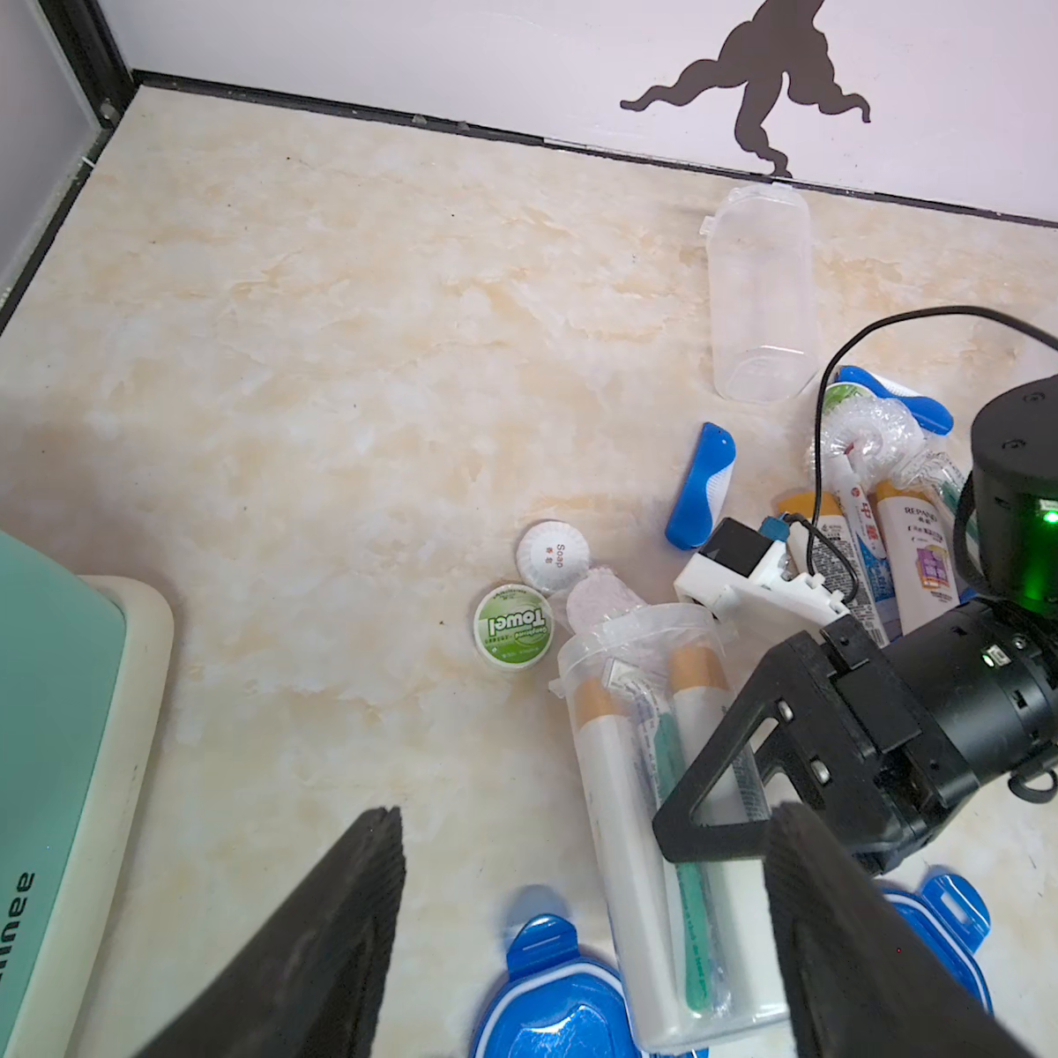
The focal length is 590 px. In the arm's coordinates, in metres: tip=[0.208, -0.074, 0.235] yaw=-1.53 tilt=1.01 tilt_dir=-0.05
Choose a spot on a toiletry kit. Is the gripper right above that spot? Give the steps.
Toiletry kit: at (609, 796)
Where the gripper would land: (511, 867)
Gap right in the image ≈ 0.033 m
Gap up in the image ≈ 0.021 m
Image right, in the arm's axes = (cos(yaw), sin(yaw)) = (cos(-1.53), sin(-1.53)) = (0.041, -0.999)
Image up, in the arm's axes = (-sin(yaw), cos(yaw)) = (0.999, 0.041)
Move = gap right × image right + gap up × image up = 0.033 × (0.041, -0.999) + 0.021 × (0.999, 0.041) = (0.022, -0.032) m
New position = tip + move = (0.208, -0.074) + (0.022, -0.032) = (0.230, -0.106) m
Distance to move = √(0.022² + (-0.032)²) = 0.039 m
Lined up (within 0.02 m)? 0.039 ≥ 0.02, so no
